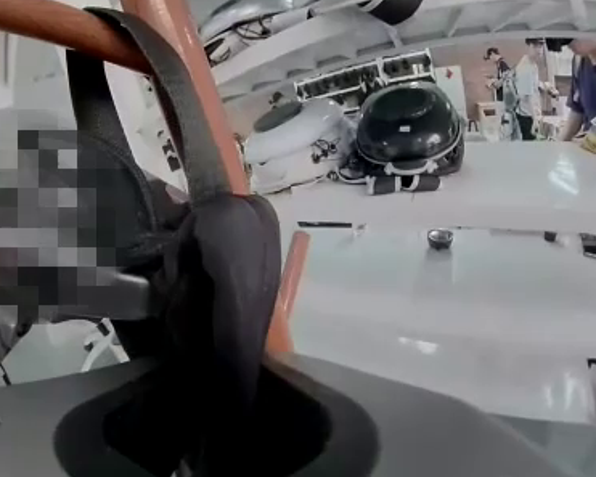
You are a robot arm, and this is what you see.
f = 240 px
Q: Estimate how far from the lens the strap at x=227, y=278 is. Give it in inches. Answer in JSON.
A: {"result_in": 3.0}
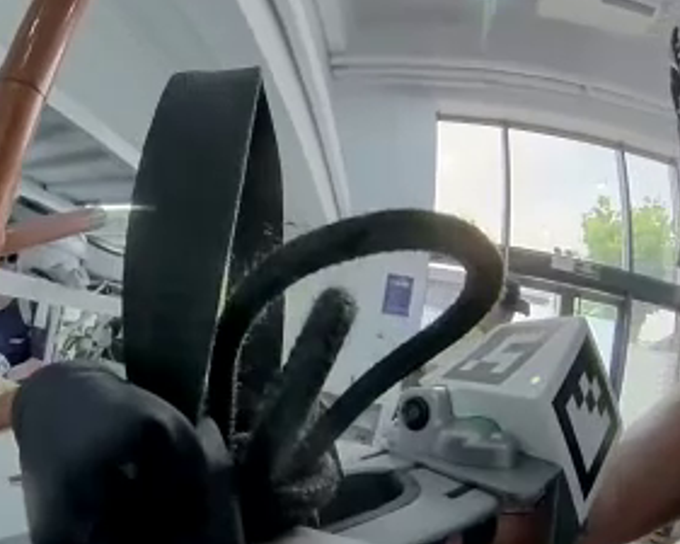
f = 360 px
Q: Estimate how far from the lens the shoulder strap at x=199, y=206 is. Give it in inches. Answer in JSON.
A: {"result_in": 3.4}
